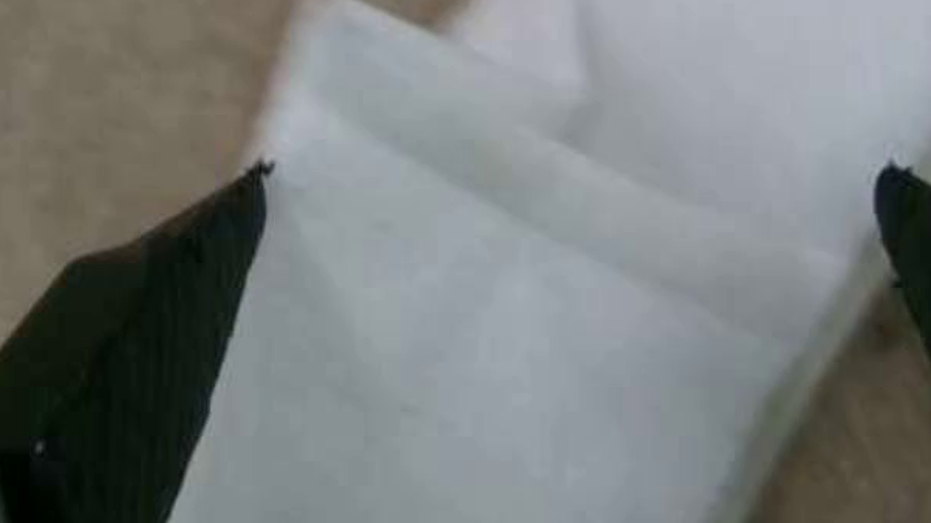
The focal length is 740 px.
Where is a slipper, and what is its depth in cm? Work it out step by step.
Location: (566, 268)
Opposite edges: (303, 10), (828, 358)
Size in the image = sqrt((828 - 303)^2 + (358 - 10)^2) = 630 px
True size ≈ 12.3 cm
Depth = focal length * true size / size in the image = 740 * 12.3 / 630 = 14.4 cm
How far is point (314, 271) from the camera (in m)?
0.155
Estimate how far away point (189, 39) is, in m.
0.171
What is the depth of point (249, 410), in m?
0.152
